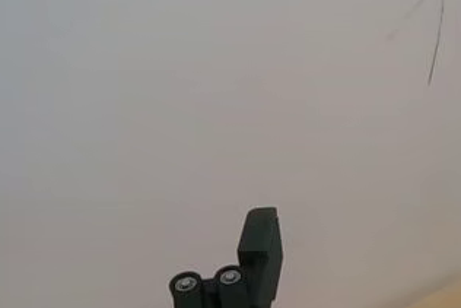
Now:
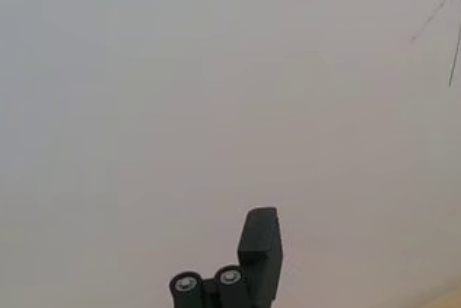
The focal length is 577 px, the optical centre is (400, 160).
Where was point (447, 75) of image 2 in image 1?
[427, 73]
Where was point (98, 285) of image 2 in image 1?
[61, 291]
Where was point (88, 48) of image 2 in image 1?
[48, 41]
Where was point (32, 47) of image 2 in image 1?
out of view
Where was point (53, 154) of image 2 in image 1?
[11, 152]
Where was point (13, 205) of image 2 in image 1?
out of view
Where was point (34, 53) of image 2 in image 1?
out of view
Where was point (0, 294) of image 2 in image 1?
out of view
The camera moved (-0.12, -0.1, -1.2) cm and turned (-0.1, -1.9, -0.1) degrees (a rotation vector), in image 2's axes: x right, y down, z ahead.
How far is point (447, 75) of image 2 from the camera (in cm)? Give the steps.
Same point in image 1: (427, 73)
Lens distortion: small
Corrected for the turn = (427, 73) rotated by (0.1, 1.9, 0.1) degrees = (446, 72)
Disparity in y = 72 - 75 = -3 px, too small to triangulate
Depth ≈ 61.7 cm
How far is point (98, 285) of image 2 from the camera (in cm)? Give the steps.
Same point in image 1: (61, 291)
Lens distortion: small
Corrected for the turn = (61, 291) rotated by (0.1, 1.9, 0.1) degrees = (86, 287)
Disparity in x = 86 - 98 = -12 px
Pixels from centre = 86 - 400 = -314 px
Depth = (focal length * move right - pixels from centre * move ahead) / disparity = (577 * (-0.12) - (-314) * (-1.2)) / (-12) = (-69.24 - 376.8) / (-12) = -446.04 / (-12) = 37.2 cm
